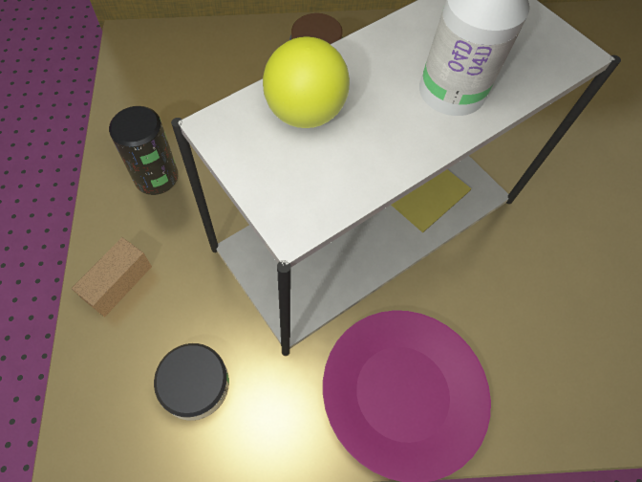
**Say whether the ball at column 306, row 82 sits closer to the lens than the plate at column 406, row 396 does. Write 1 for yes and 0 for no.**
1

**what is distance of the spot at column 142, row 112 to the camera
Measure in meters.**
0.634 m

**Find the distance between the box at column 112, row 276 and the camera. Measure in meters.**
0.612 m

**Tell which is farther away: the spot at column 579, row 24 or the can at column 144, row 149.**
the spot at column 579, row 24

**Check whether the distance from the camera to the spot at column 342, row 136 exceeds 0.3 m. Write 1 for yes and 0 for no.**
1

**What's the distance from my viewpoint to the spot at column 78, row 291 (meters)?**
0.601 m

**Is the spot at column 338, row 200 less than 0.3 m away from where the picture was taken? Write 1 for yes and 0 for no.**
0

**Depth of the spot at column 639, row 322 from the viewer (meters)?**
0.676 m

